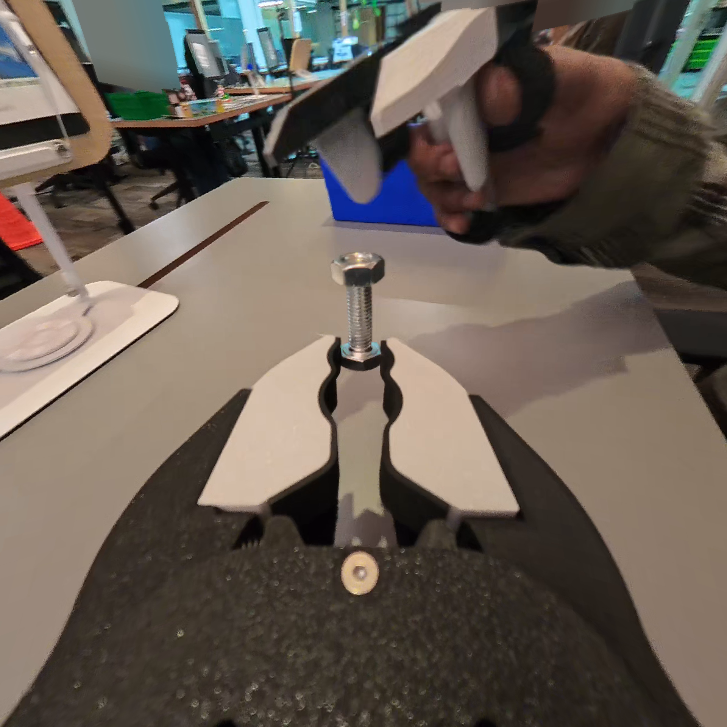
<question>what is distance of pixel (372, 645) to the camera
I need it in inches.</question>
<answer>Depth: 1.7 in.</answer>
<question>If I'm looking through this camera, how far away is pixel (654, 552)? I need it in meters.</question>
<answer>Close to 0.168 m.</answer>
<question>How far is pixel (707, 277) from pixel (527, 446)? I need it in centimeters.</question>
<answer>The distance is about 32.5 cm.</answer>
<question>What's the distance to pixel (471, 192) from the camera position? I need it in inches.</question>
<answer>Roughly 7.2 in.</answer>
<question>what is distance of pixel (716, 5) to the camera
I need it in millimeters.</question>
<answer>Estimated at 3018 mm.</answer>
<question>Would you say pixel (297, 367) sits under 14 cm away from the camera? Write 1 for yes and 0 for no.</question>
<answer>1</answer>
